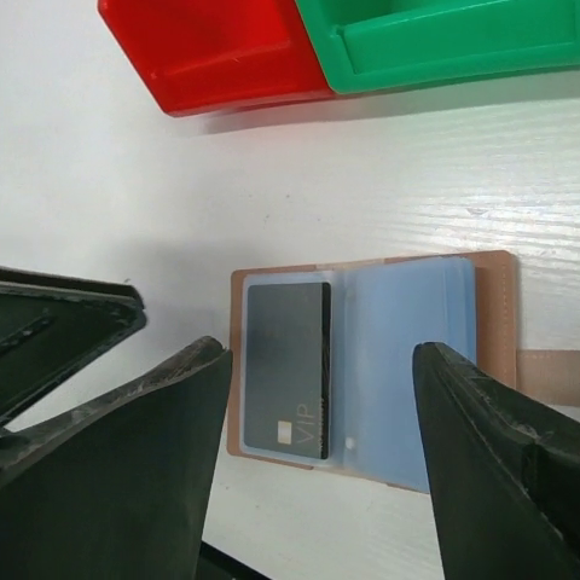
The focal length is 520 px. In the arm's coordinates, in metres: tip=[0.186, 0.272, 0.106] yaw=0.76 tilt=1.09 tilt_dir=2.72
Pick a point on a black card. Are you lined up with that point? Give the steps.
Black card: pixel (288, 307)
Where the gripper would land if lowered vertically: (451, 347)
Offset right in the picture ≈ -0.084 m
Offset up in the picture ≈ 0.019 m
Picture right, in the arm's axes = (cos(yaw), sin(yaw)) = (cos(0.76), sin(0.76)) = (0.725, 0.689)
Picture up, in the arm's axes = (-sin(yaw), cos(yaw)) = (-0.689, 0.725)
Move = offset right × picture right + offset up × picture up = -0.084 × (0.725, 0.689) + 0.019 × (-0.689, 0.725) = (-0.074, -0.044) m
New position = tip + move = (0.186, 0.272) + (-0.074, -0.044) = (0.112, 0.228) m
Length of the move = √((-0.074)² + (-0.044)²) = 0.086 m
Lined up (within 0.02 m)? 0.086 ≥ 0.02, so no
